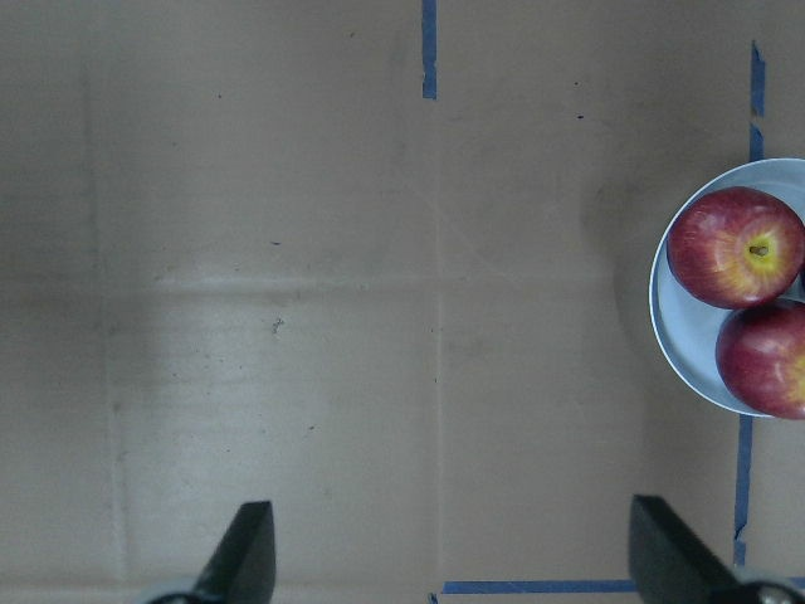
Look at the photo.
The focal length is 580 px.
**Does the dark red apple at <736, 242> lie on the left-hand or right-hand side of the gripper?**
right

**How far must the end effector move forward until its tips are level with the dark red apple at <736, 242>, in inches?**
8.2

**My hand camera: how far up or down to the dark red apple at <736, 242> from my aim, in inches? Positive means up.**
2.9

